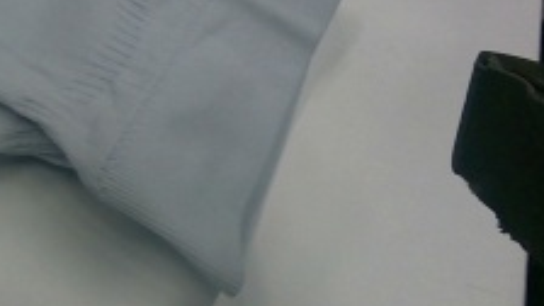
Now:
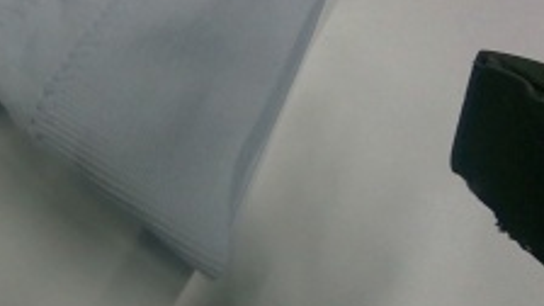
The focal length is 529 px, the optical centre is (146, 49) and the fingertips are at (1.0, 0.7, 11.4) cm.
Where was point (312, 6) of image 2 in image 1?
[290, 100]
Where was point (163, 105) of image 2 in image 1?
[190, 168]
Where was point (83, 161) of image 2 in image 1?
[137, 205]
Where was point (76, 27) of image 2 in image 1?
[125, 113]
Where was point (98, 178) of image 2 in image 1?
[147, 218]
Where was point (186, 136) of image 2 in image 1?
[207, 192]
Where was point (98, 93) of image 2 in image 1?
[144, 159]
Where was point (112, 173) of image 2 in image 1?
[158, 214]
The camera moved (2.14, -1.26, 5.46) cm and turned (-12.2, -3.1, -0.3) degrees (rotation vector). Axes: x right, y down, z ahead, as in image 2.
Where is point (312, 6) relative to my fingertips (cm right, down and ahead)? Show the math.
Match in image 1: (290, 100)
Lens distortion: small
With the camera's turn undone = (290, 100) rotated by (12.2, 3.1, 0.3) degrees = (322, -12)
Shift in y = -12 - 6 = -18 px
Pixels from centre = -12 - 49 = -61 px
Depth = (focal length * move down - pixels from centre * move ahead) / shift = (529 * (-1.26) - (-61) * 5.46) / (-18) = (-666.54 - (-333.06)) / (-18) = -333.48 / (-18) = 18.5 cm
Right of the camera = (x - centre x) * depth / focal length = (312 - 146) * 18.5 / 529 = 5.8 cm
Down from the camera = (y - centre y) * depth / focal length = (6 - 49) * 18.5 / 529 = -1.5 cm
From the fingertips = (right, down, depth) - fingertips = (5.8, -1.5, 18.5) - (1.0, 0.7, 11.4) = (4.8, -2.2, 7.1) cm
If I closed now, would that point be between the fingertips? no
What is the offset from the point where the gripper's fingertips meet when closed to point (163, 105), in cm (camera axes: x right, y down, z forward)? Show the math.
Match in image 1: (190, 168)
Lens distortion: small
With the camera's turn undone = (190, 168) rotated by (12.2, 3.1, 0.3) degrees = (217, 54)
Shift in x = 217 - 163 = 54 px
Pixels from centre = 217 - 146 = 71 px
Depth = (focal length * move right - pixels from centre * move ahead) / shift = (529 * 2.14 - 71 * 5.46) / 54 = (1132.06 - 387.66) / 54 = 744.4 / 54 = 13.8 cm
Right of the camera = (x - centre x) * depth / focal length = (163 - 146) * 13.8 / 529 = 0.4 cm
Down from the camera = (y - centre y) * depth / focal length = (105 - 49) * 13.8 / 529 = 1.5 cm
From the fingertips = (right, down, depth) - fingertips = (0.4, 1.5, 13.8) - (1.0, 0.7, 11.4) = (-0.6, 0.8, 2.4) cm
If I closed now, would that point be between the fingertips? no
